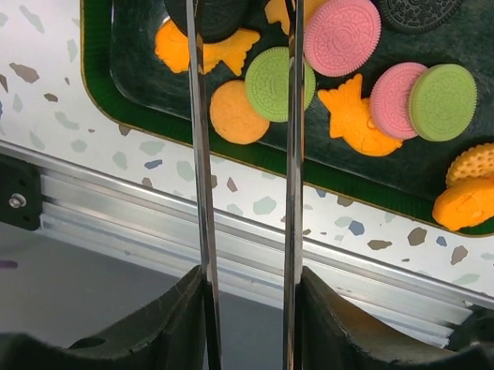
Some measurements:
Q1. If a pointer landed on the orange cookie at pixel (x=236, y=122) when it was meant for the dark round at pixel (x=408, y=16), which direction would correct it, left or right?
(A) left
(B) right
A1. B

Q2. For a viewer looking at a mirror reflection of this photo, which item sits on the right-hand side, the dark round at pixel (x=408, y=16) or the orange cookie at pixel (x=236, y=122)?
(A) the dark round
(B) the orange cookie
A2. B

